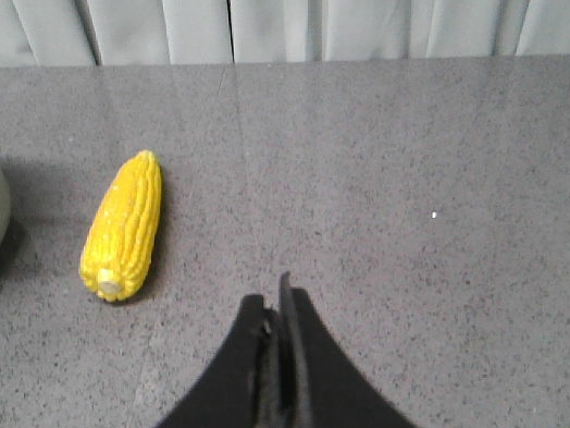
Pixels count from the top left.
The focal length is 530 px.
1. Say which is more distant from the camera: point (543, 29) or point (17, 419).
Point (543, 29).
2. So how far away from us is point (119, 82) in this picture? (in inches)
27.8 inches.
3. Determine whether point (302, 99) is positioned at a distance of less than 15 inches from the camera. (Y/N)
N.
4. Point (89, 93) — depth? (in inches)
26.9 inches.
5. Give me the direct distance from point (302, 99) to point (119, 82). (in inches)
9.9 inches.
